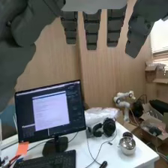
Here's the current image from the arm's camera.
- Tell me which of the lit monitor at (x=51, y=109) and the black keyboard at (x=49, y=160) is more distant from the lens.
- The lit monitor.
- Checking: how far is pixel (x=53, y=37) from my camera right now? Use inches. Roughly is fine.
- About 96 in.
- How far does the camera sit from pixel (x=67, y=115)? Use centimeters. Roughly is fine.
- About 86 cm from the camera.
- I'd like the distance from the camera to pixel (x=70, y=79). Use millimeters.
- The camera is 2610 mm from pixel (x=70, y=79).
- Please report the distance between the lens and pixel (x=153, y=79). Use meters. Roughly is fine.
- About 2.91 m from the camera.
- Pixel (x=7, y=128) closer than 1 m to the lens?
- No
